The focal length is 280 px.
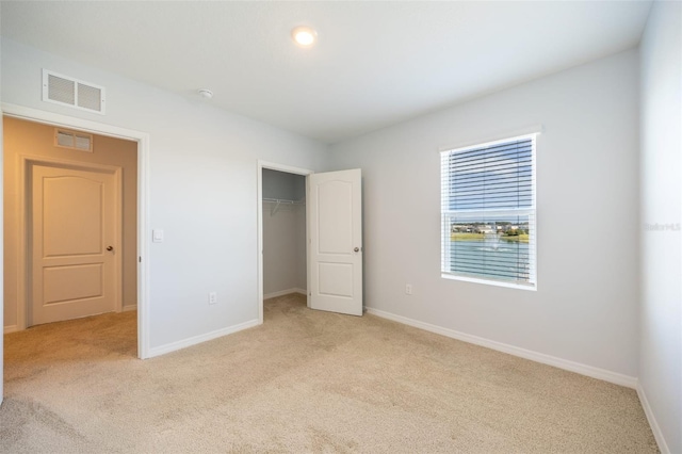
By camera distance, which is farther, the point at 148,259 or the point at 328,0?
the point at 148,259

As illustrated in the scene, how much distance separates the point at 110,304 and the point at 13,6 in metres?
3.63

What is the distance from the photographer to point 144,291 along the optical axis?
103 inches

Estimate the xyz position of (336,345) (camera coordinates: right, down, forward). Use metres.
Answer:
(-0.05, 1.23, 2.88)

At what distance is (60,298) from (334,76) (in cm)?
443

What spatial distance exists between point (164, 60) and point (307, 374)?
2817 millimetres

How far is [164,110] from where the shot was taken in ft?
9.04

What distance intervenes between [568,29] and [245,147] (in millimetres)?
3126

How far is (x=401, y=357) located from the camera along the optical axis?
2607 mm

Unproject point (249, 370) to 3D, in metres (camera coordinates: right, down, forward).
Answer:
(-0.78, 1.23, 2.39)

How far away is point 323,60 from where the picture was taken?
2.24 metres

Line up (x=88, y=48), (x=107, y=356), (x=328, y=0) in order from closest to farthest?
(x=328, y=0)
(x=88, y=48)
(x=107, y=356)

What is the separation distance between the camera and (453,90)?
272 cm

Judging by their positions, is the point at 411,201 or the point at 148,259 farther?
the point at 411,201

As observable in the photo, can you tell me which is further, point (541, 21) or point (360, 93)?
point (360, 93)

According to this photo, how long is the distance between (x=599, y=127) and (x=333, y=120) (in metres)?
2.58

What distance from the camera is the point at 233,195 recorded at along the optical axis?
3.29 metres

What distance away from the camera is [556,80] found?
7.91 feet

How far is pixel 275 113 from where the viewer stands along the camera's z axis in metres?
3.29

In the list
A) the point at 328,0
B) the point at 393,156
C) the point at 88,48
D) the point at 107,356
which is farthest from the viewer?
the point at 393,156

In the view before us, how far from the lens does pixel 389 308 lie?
3.71m

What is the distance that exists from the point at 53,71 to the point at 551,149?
4.15 m

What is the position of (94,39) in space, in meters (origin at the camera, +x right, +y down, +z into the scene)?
(-1.78, -1.35, 2.01)
